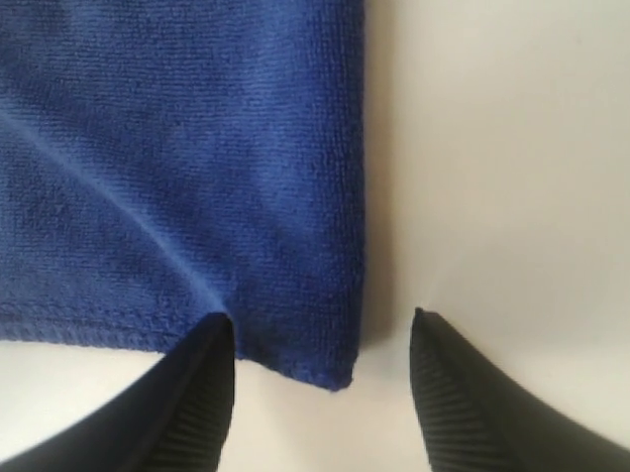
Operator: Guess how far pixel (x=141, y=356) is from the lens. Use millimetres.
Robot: It's roughly 144 mm from the lens.
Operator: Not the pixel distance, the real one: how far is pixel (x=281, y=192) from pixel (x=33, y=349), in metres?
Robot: Roughly 0.096 m in a straight line.
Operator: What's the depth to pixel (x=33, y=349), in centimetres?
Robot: That's 15.3 cm.
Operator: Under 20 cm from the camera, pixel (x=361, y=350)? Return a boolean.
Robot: True
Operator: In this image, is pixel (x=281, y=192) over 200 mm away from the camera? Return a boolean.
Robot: False
